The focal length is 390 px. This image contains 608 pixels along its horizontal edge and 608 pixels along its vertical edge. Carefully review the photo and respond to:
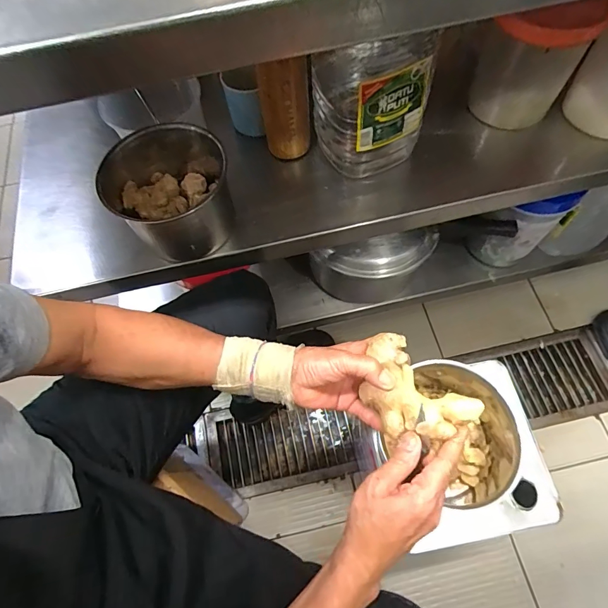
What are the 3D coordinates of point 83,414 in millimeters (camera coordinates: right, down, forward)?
(-278, 139, 486)

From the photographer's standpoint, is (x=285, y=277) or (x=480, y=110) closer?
(x=480, y=110)

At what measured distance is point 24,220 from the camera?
0.574 m

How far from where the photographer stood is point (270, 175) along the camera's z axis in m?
0.621

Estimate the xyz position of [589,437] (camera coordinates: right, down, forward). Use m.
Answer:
(0.681, 0.317, 0.921)

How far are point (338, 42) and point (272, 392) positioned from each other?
34.1 cm

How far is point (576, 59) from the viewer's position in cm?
53.1

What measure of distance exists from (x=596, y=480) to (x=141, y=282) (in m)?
1.054

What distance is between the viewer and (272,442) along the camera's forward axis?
3.224ft

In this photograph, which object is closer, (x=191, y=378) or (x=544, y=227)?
(x=191, y=378)

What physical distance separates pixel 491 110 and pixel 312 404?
21.45 inches

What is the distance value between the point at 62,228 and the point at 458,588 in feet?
3.351

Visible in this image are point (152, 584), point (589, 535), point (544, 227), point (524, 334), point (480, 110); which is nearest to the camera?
point (152, 584)

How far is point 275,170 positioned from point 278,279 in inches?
12.62

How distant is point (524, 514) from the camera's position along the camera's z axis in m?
0.544

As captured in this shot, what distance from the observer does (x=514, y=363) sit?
40.10 inches

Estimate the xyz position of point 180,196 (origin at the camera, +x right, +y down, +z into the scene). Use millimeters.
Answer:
(-179, -156, 559)

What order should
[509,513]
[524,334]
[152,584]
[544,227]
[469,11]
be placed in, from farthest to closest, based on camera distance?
[524,334], [544,227], [509,513], [152,584], [469,11]

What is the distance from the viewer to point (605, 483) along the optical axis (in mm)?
878

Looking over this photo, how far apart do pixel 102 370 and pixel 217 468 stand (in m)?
0.599

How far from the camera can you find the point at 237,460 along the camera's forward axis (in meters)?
0.961

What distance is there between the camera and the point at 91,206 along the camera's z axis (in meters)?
0.586

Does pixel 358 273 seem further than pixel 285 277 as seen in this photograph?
No
